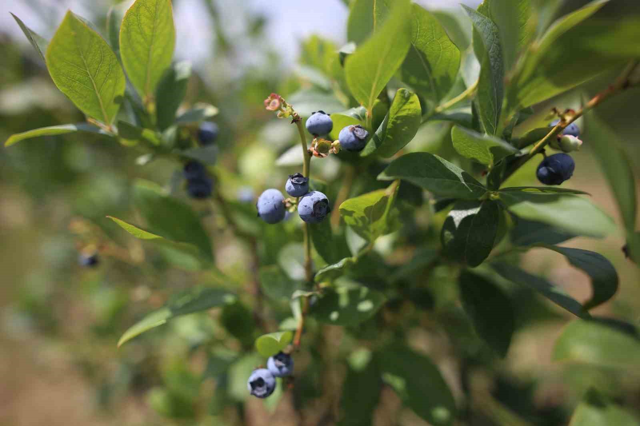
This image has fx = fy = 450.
How far away does the blue berry cluster at 269,375 sit from the point where this was shot? Roughly is fine.
About 7in
Longest visible extent of the blue berry cluster at 269,375? Roughly is fine.
About 1in
Calculate the distance from the blue berry cluster at 269,375 to the green leaf at 489,72. Roughly is fine.
About 6in
So how far is the ripe blueberry at 555,169 from the shaded leaf at 179,309? Roughly is fine.
About 6in
Figure out the length of the shaded leaf at 179,309. Roughly is fine.
About 2in
